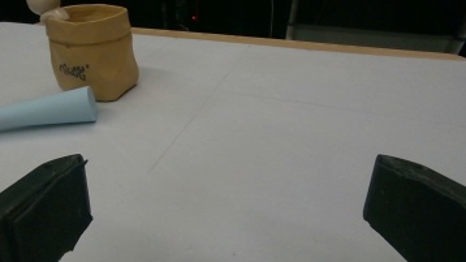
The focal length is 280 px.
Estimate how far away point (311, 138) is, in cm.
22.4
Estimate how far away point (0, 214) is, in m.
0.056
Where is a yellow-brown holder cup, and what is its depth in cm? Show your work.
Position in the image: (90, 38)
Endpoints: (51, 61), (131, 45)
Apparent size = √((131 - 51)² + (61 - 45)²) = 82 px
Actual size ≈ 7.8 cm
Depth = focal length · actual size / apparent size = 280 · 7.8 / 82 = 26.6 cm
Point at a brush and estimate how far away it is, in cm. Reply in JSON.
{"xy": [68, 107], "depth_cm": 24.0}
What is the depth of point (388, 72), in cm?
31.3
